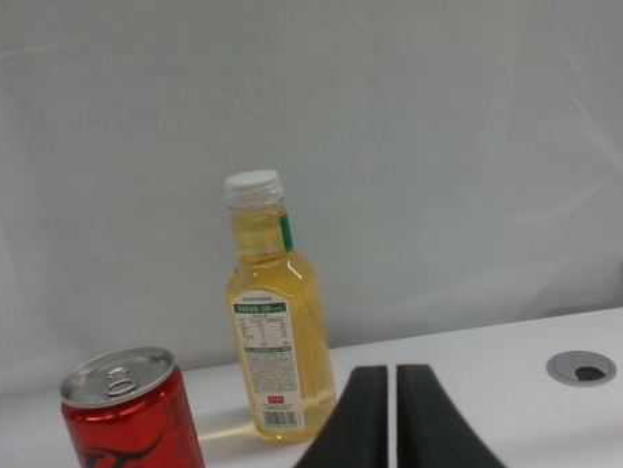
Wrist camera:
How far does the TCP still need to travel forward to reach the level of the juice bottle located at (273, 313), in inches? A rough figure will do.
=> Approximately 11 in.
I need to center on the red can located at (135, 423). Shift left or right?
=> Left.
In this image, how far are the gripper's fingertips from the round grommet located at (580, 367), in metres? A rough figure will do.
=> Approximately 0.45 m.
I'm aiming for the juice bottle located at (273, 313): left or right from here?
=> Left.
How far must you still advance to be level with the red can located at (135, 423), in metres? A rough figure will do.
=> Approximately 0.16 m.
